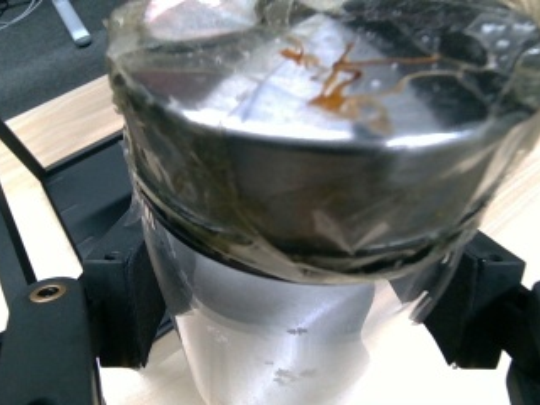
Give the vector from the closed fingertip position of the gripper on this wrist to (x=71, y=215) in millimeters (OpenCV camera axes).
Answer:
(-200, 5, 238)

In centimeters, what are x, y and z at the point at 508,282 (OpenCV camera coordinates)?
(4.7, 1.6, 7.5)

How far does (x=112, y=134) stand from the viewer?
15.54 inches

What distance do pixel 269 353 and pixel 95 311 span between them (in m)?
0.04

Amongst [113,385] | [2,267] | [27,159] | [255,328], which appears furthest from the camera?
[27,159]

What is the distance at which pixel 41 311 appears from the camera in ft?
0.20

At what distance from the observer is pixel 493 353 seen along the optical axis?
3.14 inches

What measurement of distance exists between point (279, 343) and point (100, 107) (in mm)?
430

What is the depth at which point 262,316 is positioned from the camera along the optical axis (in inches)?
2.54

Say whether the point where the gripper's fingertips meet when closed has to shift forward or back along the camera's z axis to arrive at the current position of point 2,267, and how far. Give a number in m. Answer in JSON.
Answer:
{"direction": "forward", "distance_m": 0.041}

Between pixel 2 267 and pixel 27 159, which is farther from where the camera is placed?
pixel 27 159

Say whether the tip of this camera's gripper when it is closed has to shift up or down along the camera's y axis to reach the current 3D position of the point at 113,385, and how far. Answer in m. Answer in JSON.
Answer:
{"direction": "down", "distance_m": 0.137}

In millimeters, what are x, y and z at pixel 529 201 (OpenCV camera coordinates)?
(258, -1, 376)

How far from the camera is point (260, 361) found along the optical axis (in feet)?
0.24

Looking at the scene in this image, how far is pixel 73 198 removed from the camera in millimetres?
361

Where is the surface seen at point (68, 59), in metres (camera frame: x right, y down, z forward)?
(-0.778, -0.551, 1.371)

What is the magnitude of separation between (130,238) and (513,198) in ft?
1.33

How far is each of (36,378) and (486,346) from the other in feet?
0.28

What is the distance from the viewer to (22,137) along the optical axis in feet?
1.30

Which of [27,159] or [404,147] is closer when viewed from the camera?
[404,147]

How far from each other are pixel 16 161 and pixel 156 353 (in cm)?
28.4

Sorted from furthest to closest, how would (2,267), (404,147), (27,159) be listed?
(27,159)
(2,267)
(404,147)

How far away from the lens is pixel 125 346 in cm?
7.5

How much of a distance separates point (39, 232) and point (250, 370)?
0.36 meters

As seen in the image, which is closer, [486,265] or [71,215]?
[486,265]

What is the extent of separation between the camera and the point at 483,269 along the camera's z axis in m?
0.07

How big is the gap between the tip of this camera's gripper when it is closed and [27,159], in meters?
0.34
